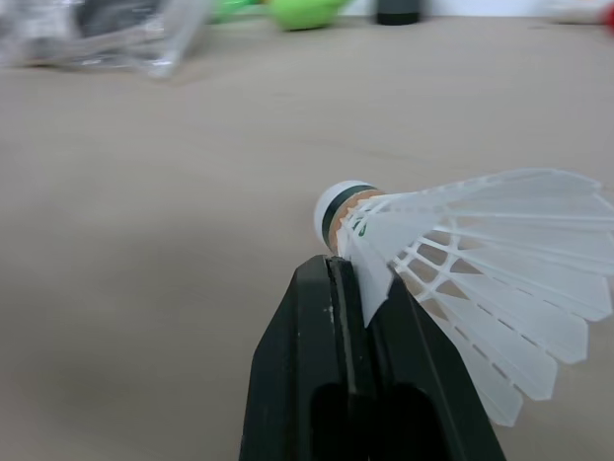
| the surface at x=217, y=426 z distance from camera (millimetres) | 66 |
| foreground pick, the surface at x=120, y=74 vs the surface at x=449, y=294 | surface at x=449, y=294 |
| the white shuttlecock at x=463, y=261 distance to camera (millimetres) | 117 |
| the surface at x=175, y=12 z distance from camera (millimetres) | 343 |
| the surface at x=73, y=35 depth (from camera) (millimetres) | 366 |
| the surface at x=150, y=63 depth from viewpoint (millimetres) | 363 |
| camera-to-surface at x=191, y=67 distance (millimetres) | 353 |
